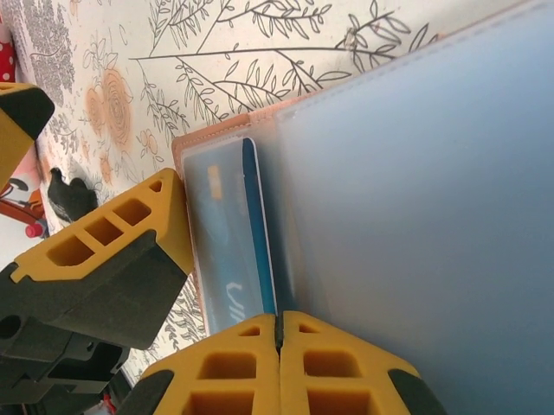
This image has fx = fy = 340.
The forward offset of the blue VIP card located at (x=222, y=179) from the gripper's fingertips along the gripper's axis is 3.4 cm.
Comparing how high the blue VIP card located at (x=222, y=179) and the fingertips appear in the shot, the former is higher.
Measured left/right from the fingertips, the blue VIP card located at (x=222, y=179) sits 1.9 cm to the left.
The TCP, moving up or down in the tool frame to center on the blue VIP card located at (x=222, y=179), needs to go 3.1 cm up.
